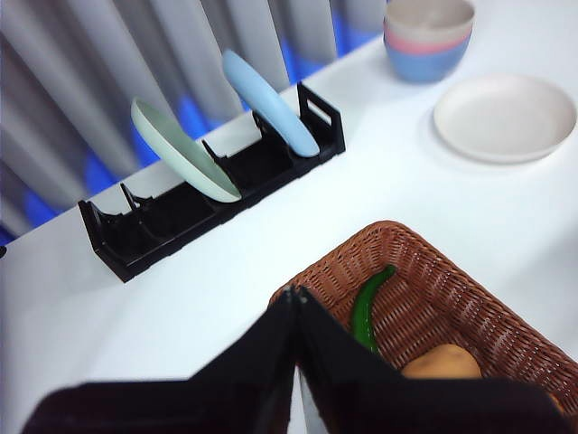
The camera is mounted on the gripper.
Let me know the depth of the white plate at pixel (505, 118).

648mm

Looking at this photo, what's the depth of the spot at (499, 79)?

688mm

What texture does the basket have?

The basket has a woven, wicker-like texture.

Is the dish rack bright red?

No, it's black.

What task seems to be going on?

Sorting dishes and food items

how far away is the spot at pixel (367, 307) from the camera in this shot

464mm

